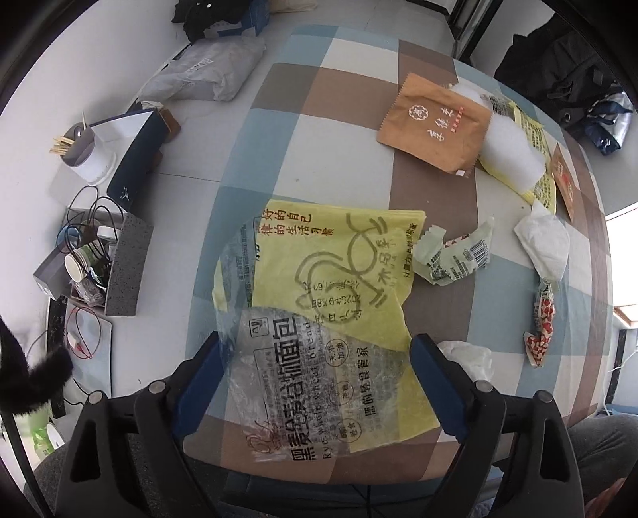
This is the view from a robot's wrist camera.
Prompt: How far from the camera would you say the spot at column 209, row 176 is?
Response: Approximately 579 millimeters.

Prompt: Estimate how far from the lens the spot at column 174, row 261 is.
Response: Approximately 546 millimeters.

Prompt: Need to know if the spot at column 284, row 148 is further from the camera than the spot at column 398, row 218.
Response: Yes.

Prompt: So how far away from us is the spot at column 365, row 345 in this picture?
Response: Approximately 111 millimeters.

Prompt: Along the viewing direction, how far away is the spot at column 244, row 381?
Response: Approximately 109 millimeters.

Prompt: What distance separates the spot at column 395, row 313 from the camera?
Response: Approximately 110 millimeters.

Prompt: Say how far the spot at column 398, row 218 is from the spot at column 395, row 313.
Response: Approximately 45 millimeters.

